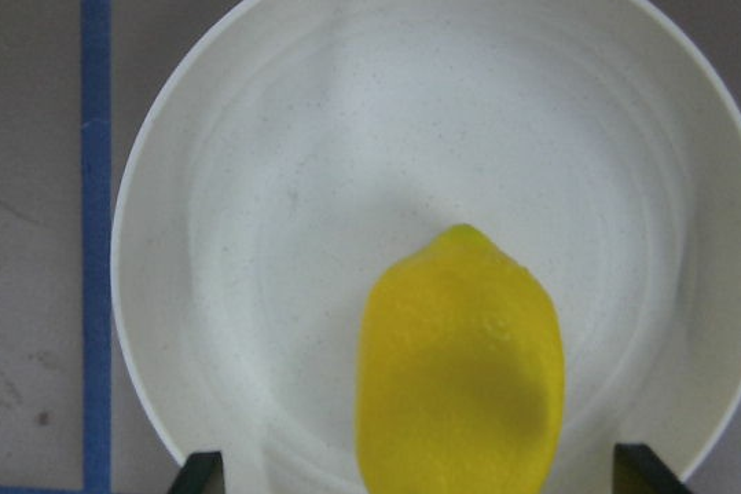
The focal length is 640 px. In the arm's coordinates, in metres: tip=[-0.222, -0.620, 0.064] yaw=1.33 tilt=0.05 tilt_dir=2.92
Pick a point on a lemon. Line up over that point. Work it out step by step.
Lemon: at (459, 387)
Going straight down, the gripper lands at: (414, 458)
Offset right in the picture ≈ 0.012 m
Offset up in the picture ≈ 0.018 m
Picture right, in the arm's axes = (cos(yaw), sin(yaw)) = (cos(1.33), sin(1.33)) = (0.238, 0.971)
Picture up, in the arm's axes = (-sin(yaw), cos(yaw)) = (-0.971, 0.238)
Move = offset right × picture right + offset up × picture up = 0.012 × (0.238, 0.971) + 0.018 × (-0.971, 0.238) = (-0.015, 0.016) m
Target = tip + move = (-0.222, -0.620) + (-0.015, 0.016) = (-0.237, -0.604) m
Length of the move = √((-0.015)² + 0.016²) = 0.022 m
Lined up before the move (within 0.02 m)? 0.022 ≥ 0.02, so no
